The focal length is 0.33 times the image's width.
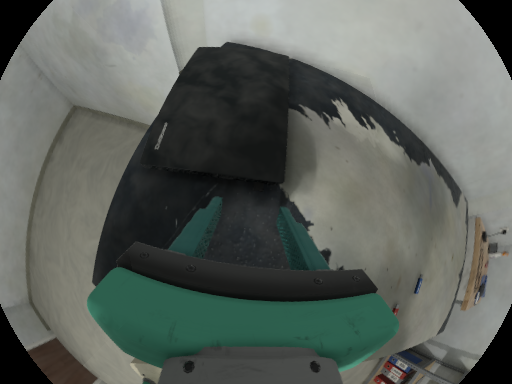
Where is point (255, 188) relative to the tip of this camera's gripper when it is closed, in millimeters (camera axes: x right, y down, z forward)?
(7, -29, 29)

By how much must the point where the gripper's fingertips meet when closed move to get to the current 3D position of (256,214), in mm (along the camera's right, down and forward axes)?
(8, 8, 33)

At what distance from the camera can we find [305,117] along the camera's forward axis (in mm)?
288

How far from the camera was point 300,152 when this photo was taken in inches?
10.61

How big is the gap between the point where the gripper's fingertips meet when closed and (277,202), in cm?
5.7

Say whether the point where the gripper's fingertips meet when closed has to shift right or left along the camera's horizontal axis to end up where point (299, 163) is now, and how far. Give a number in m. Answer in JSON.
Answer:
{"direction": "right", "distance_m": 0.078}

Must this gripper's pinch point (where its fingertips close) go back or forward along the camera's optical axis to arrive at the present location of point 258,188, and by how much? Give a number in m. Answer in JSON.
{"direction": "forward", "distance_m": 0.030}

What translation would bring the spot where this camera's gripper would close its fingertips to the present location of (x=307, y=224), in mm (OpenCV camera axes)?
(86, 26, 38)

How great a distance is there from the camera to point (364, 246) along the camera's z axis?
0.808 ft

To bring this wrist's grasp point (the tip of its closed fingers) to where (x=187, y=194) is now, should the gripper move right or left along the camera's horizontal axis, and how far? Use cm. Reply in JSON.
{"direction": "left", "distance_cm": 9.4}

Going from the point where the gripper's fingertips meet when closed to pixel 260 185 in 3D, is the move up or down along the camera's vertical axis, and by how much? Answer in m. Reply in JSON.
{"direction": "up", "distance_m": 0.033}

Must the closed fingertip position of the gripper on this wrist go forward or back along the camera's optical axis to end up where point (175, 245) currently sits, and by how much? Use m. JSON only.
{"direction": "back", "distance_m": 0.114}

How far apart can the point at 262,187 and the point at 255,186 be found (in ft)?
0.033

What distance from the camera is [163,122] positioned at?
0.236 meters

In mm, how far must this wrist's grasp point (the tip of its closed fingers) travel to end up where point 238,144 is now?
101

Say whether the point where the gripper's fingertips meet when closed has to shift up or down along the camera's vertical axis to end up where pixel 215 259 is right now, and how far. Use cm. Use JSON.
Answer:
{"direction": "down", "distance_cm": 7.1}

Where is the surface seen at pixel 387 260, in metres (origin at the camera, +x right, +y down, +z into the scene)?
(0.263, 0.137, 0.245)

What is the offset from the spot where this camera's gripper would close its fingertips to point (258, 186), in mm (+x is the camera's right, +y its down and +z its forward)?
(11, -32, 31)
